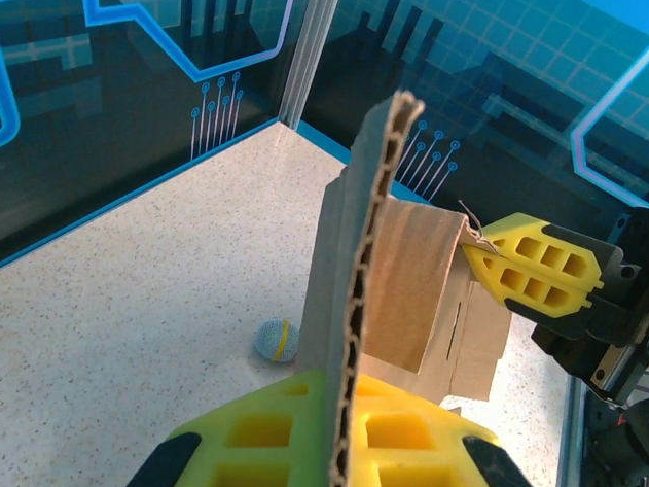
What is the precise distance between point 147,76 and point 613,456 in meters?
0.78

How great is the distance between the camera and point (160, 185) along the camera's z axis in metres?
0.63

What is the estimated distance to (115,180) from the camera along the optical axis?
0.58 meters

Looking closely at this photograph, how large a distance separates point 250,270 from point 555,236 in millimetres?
442

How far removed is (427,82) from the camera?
726 mm

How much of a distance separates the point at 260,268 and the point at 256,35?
0.39 meters

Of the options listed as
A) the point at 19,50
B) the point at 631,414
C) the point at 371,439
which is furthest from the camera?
the point at 631,414

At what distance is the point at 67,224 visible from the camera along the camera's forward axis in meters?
0.54

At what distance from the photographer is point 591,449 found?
54.3 centimetres

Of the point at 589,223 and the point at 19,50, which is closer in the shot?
the point at 19,50

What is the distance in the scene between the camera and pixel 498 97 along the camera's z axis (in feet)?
2.23

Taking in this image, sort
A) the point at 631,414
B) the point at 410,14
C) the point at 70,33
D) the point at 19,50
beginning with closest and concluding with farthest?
the point at 19,50 < the point at 70,33 < the point at 631,414 < the point at 410,14

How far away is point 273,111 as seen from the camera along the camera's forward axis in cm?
86.2

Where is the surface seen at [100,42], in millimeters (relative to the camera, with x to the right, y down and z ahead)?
(-247, -221, 437)

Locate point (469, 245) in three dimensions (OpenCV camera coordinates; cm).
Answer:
(8.1, 0.1, 22.3)

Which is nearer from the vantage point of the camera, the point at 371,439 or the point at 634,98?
the point at 371,439

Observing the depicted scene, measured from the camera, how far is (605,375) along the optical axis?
212 millimetres

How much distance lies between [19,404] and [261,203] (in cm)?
41.5

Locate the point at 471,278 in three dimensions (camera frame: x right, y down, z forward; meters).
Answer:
(0.101, 0.024, 0.275)

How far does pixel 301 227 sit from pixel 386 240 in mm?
516

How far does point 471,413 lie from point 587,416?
196 mm

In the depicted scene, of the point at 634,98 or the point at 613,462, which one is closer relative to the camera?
the point at 613,462

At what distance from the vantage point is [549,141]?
2.206 feet
